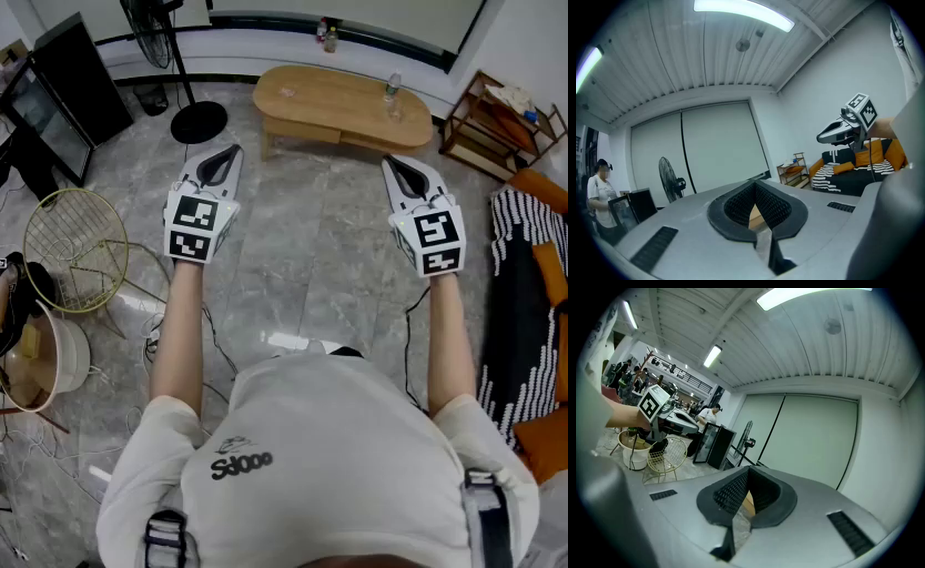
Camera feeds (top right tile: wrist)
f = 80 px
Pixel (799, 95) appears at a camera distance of 178 centimetres.
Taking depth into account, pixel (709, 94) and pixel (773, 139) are 180 centimetres apart.
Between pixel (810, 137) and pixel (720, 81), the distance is 256 centimetres.
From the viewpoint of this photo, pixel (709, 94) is 158 centimetres away.
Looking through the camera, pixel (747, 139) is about 194 centimetres away.
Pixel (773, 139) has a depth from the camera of 193 centimetres.
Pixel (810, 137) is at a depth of 181 centimetres.
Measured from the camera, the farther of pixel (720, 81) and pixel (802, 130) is pixel (802, 130).
